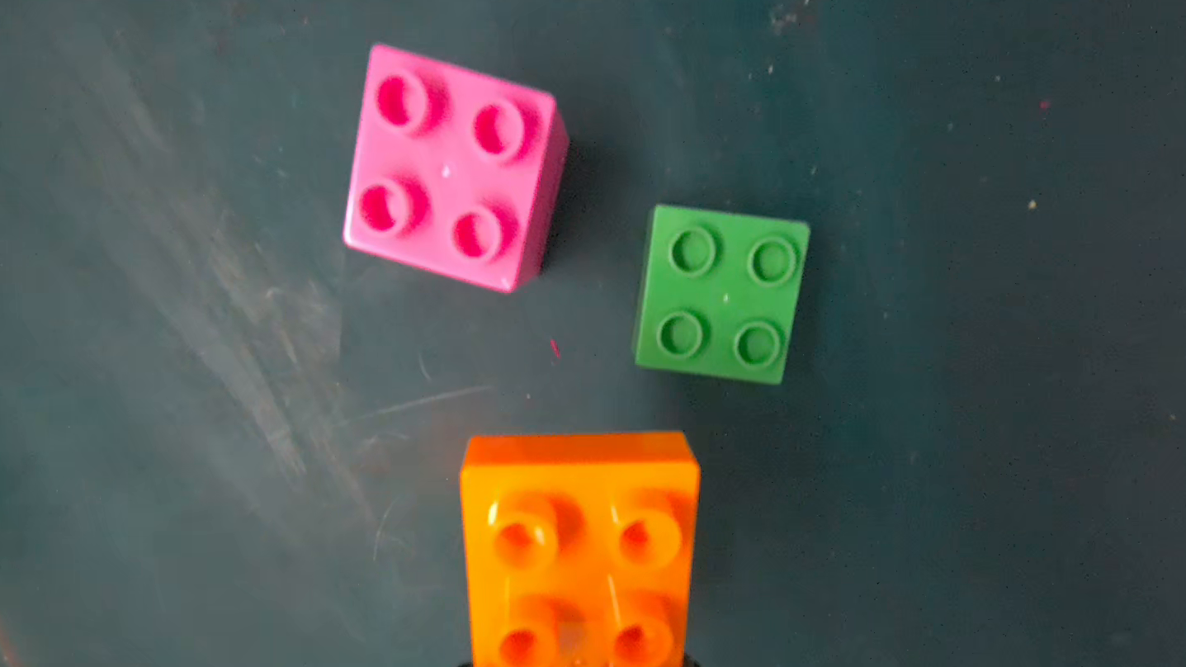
Checking the green brick @ (724, 270) against the orange brick @ (580, 510), the farther from the camera turns out to be the green brick.
The green brick @ (724, 270) and the tall pink block @ (460, 156) sit about 0.06m from each other.
From the image, the width of the green brick @ (724, 270) is estimated at 0.03m.
